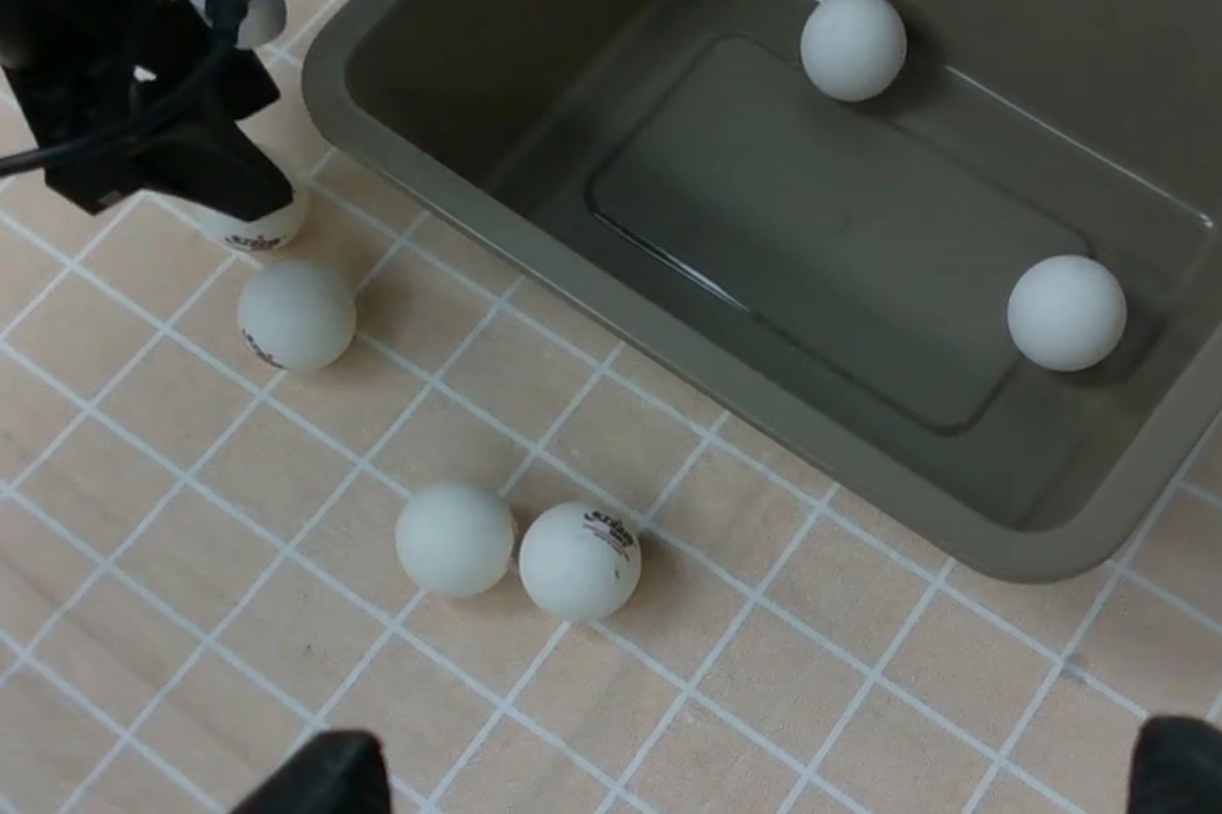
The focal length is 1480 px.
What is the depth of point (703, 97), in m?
0.588
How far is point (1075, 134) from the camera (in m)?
0.574
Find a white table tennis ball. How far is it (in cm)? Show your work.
Position in the image: (582, 561)
Edges: (520, 563), (639, 563)
Span in pixels = 639 − 520 = 119 px
Actual span ≈ 3.9 cm
Depth = focal length × actual span / span in pixels = 1480 × 3.9 / 119 = 48.5 cm
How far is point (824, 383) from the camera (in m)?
0.538
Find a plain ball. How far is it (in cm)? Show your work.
Position in the image: (299, 299)
Edges: (238, 303), (355, 327)
Span in pixels = √((355 − 238)² + (327 − 303)²) = 119 px
Actual span ≈ 4.0 cm
Depth = focal length × actual span / span in pixels = 1480 × 4.0 / 119 = 49.7 cm
